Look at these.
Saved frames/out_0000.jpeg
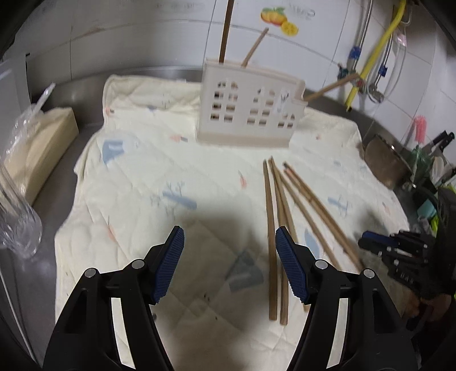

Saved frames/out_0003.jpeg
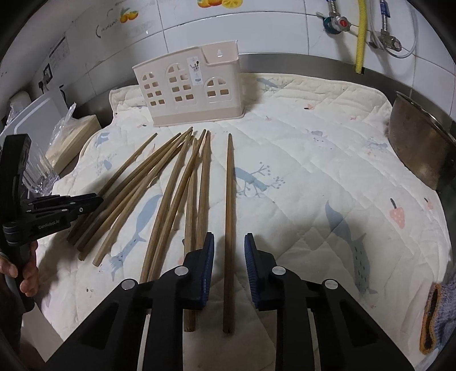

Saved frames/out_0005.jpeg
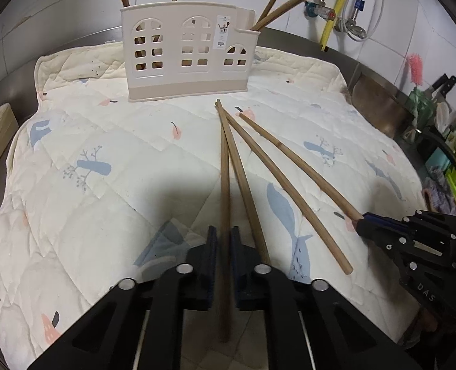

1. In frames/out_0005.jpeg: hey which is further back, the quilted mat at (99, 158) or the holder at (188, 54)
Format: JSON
{"result": "holder"}
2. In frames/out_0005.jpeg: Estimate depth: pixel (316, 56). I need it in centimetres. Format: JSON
{"result_cm": 37.1}
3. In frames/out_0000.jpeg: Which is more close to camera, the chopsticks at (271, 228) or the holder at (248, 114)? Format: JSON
{"result": "chopsticks"}
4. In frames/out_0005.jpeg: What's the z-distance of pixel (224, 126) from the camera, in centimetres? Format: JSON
{"result_cm": 20.4}
